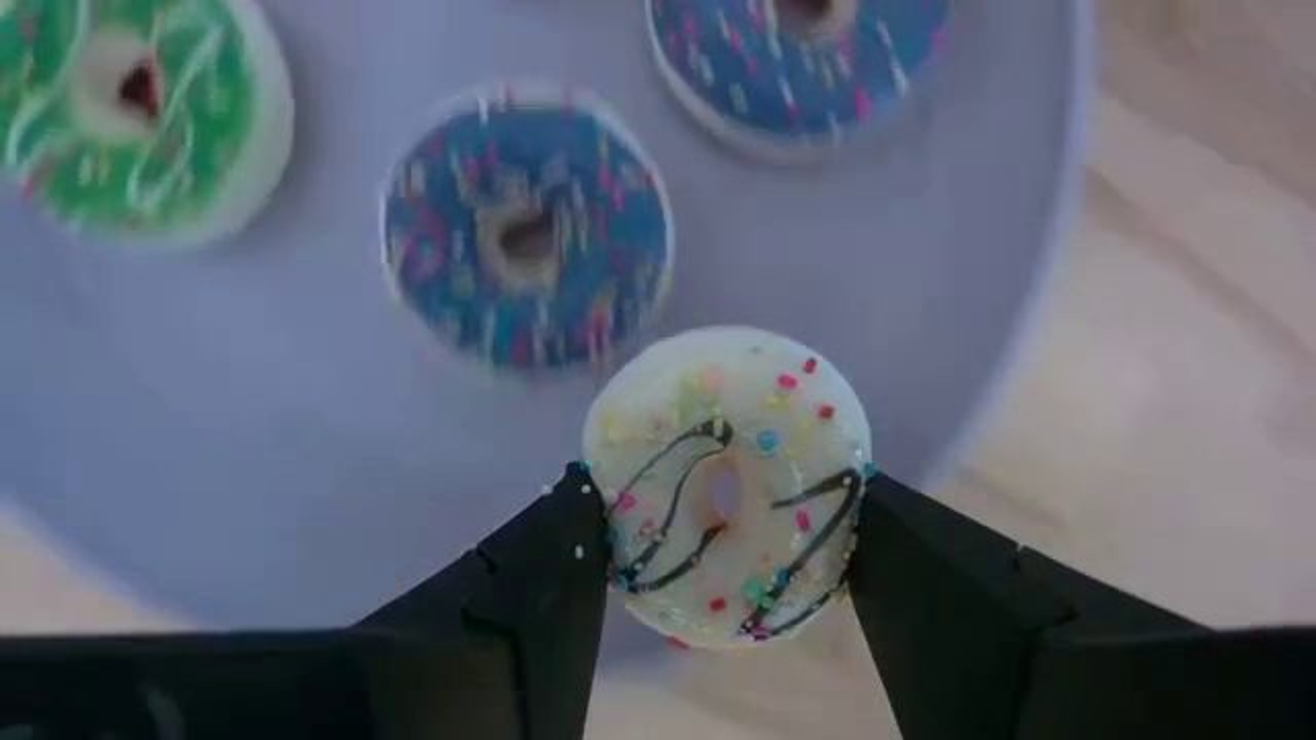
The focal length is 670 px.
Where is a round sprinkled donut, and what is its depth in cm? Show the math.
Location: (784, 68)
Edges: (667, 80), (909, 80)
Span in the image = 909 - 667 = 242 px
Physical span ≈ 4.0 cm
Depth = focal length * physical span / span in the image = 670 * 4.0 / 242 = 11.1 cm
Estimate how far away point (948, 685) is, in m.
0.072
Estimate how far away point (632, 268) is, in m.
0.115
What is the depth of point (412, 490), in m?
0.131
